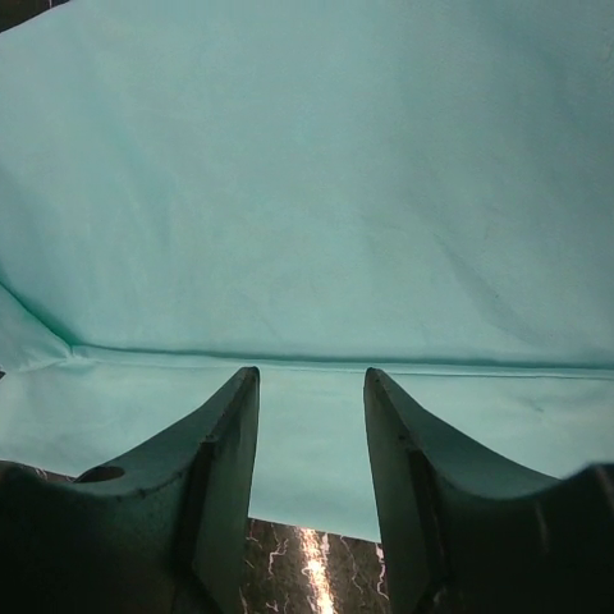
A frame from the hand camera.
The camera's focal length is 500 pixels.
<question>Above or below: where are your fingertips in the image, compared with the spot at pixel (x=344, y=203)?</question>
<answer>below</answer>
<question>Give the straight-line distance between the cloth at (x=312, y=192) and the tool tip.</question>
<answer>approx 12.6 centimeters</answer>
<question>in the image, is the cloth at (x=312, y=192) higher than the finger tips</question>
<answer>yes</answer>
